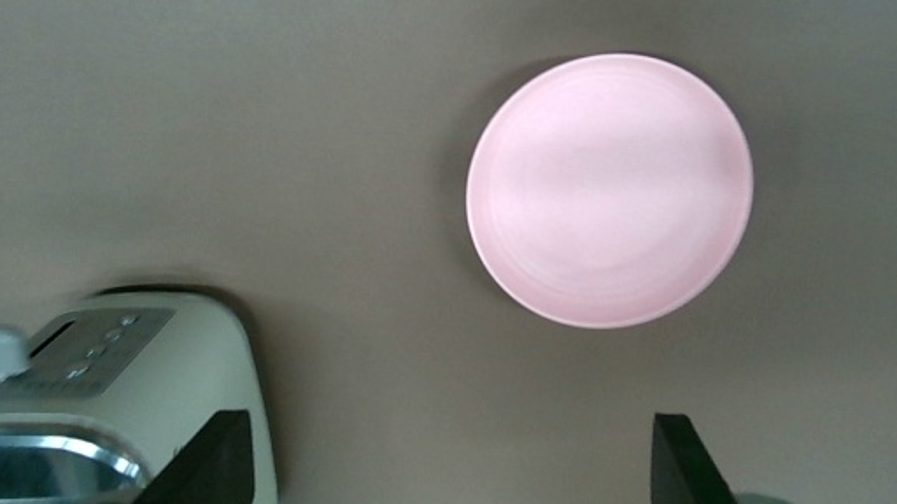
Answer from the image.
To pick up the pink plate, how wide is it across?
19.8 centimeters.
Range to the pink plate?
49.4 centimeters.
